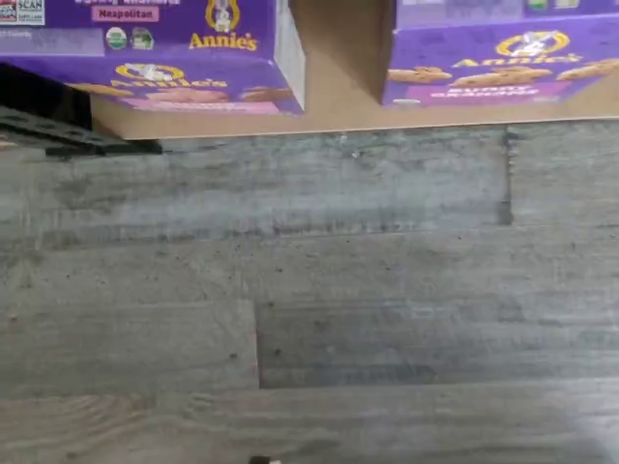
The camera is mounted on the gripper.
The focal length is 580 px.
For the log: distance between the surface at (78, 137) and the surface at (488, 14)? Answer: 326 millimeters
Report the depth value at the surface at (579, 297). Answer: 530 millimeters
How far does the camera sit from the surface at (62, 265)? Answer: 569 millimeters
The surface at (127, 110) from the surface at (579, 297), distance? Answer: 426 millimeters
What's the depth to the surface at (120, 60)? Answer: 283 millimeters
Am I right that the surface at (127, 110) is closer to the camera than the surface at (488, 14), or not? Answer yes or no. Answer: no
